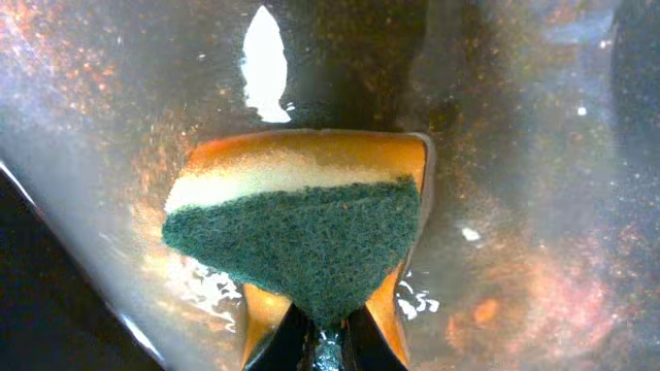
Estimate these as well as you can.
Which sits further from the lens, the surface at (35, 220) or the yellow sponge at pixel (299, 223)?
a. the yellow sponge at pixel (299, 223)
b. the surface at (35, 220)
b
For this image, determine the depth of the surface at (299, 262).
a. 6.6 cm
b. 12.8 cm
a
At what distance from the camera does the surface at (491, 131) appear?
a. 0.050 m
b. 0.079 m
b
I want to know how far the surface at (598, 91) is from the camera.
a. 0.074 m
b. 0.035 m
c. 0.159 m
a
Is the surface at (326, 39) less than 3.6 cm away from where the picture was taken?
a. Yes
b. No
b
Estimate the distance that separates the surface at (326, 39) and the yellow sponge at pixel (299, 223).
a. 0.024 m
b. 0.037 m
b
